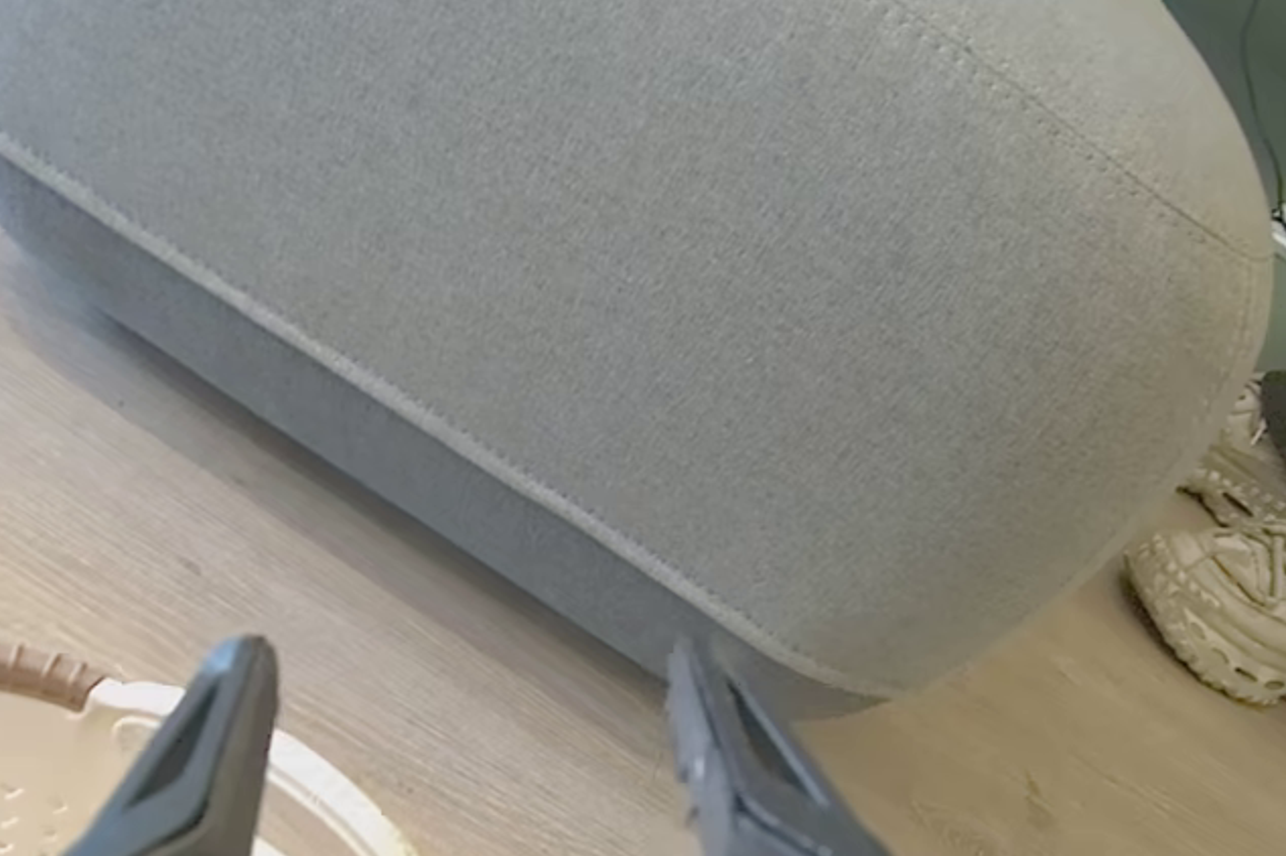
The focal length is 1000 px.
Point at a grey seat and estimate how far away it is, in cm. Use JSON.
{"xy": [660, 173], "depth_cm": 34.2}
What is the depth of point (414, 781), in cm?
45.2
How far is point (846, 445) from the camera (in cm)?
36.5
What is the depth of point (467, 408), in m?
0.419
